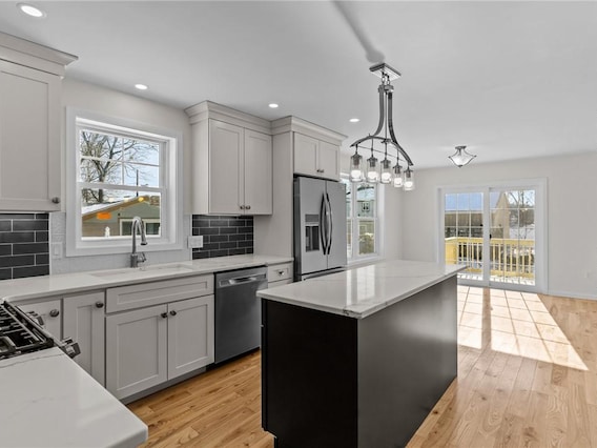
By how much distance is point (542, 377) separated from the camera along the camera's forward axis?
288cm

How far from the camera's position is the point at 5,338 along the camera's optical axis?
3.74 feet

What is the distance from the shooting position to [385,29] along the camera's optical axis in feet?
6.63

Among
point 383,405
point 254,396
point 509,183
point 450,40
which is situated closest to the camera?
point 383,405

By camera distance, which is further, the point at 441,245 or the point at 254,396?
the point at 441,245

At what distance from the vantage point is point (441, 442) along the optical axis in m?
2.06

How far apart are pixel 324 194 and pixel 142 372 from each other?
8.37 feet

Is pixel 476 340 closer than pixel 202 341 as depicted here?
No

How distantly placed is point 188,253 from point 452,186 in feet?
17.7

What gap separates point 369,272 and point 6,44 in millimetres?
2730

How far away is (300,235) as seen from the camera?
3762mm

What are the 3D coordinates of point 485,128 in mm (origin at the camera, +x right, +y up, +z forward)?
(2211, 1127, 4093)

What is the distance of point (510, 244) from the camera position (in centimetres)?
623

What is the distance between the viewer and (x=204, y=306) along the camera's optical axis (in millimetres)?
2874

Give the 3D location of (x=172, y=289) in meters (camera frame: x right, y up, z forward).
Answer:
(-0.96, -0.50, 2.66)

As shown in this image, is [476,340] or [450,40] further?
[476,340]

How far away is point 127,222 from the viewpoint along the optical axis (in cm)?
315

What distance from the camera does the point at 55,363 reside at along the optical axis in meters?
0.98

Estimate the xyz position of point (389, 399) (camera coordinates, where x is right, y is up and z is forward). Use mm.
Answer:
(491, -944, 1869)

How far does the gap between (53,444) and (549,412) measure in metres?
2.92

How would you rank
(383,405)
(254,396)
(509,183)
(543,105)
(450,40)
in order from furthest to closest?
(509,183)
(543,105)
(254,396)
(450,40)
(383,405)

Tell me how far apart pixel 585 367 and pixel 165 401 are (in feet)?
11.6

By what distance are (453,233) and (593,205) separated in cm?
219
